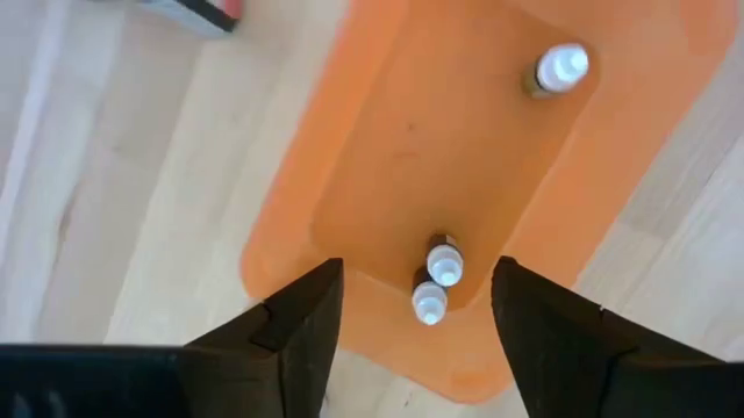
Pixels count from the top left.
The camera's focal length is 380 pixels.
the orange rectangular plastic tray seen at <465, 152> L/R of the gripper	Right.
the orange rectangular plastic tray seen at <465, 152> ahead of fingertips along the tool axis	109 mm.
